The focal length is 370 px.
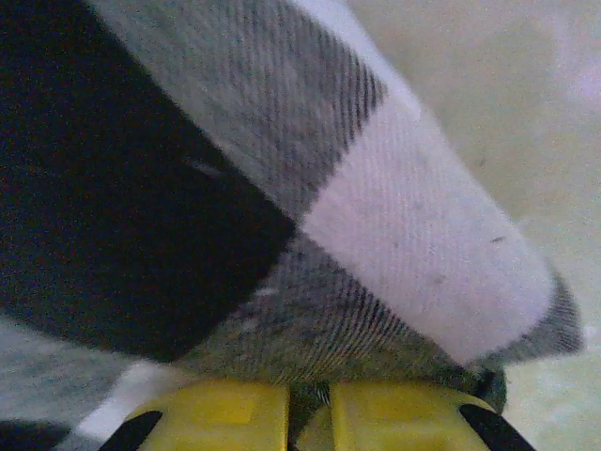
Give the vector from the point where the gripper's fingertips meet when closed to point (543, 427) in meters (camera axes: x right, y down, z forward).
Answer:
(0.077, 0.030, 0.026)

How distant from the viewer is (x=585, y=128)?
85 mm

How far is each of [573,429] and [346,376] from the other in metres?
0.095

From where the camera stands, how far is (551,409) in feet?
0.379

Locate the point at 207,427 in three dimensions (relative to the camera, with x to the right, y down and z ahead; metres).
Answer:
(-0.016, 0.033, 0.059)

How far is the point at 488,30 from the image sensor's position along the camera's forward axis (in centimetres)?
8.1

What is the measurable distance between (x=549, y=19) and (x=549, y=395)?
0.107 metres

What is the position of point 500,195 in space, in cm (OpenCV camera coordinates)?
(5.1, -0.8, 9.3)

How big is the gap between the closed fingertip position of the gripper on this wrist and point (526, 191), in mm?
71

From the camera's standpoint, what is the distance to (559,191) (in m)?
0.091

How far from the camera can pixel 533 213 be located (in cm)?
9.4

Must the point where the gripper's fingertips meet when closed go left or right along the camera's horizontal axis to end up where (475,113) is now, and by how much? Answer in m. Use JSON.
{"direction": "right", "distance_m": 0.040}

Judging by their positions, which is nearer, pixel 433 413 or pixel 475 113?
pixel 433 413

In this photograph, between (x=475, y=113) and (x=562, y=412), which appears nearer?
(x=475, y=113)

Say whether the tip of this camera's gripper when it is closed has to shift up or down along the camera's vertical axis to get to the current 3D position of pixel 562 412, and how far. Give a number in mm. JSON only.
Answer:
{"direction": "down", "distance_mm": 23}

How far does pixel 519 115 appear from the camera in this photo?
0.282 ft

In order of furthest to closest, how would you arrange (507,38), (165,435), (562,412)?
(562,412)
(507,38)
(165,435)

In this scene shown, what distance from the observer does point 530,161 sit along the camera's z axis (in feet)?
0.293

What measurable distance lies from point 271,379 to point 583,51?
0.098 meters

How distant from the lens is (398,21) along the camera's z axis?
0.266 ft

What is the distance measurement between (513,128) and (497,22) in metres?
0.024

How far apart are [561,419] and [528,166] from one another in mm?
86

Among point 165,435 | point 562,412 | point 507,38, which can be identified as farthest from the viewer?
point 562,412

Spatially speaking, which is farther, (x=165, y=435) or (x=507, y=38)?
(x=507, y=38)

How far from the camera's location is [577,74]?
0.082 m

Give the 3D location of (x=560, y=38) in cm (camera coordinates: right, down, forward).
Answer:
(5.7, -4.1, 8.0)
